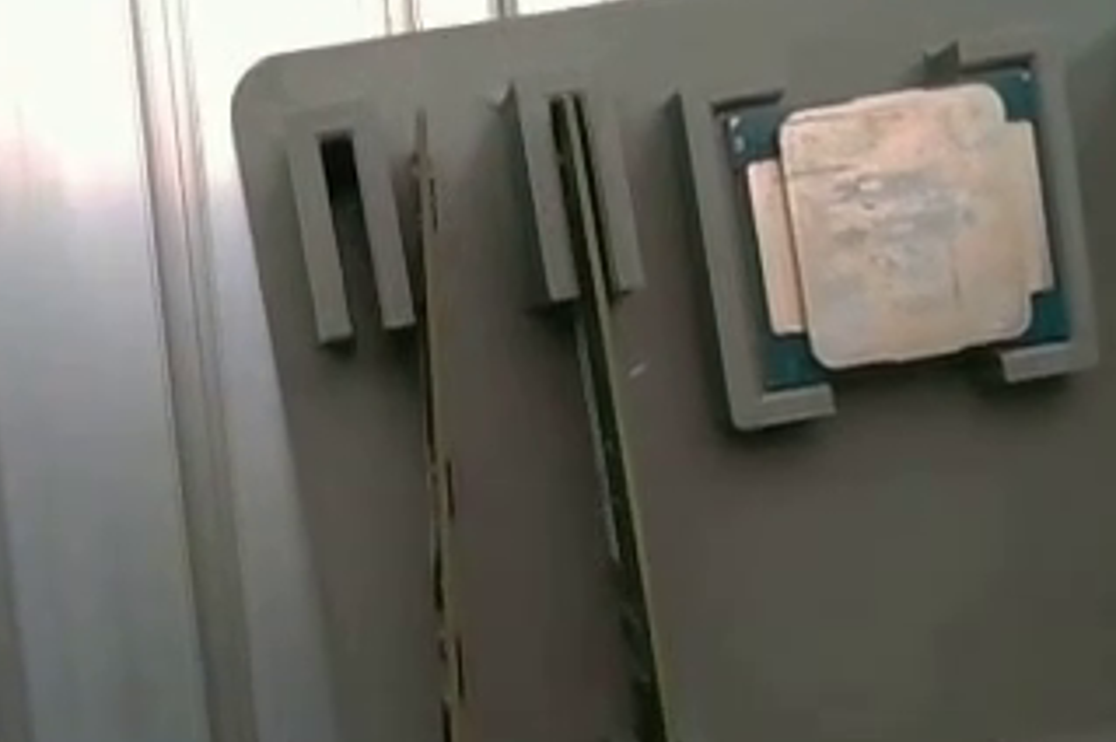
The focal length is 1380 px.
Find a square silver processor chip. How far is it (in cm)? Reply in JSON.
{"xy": [914, 187], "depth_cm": 22.7}
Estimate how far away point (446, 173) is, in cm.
23.3
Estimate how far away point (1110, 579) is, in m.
0.247
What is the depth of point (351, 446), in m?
0.235
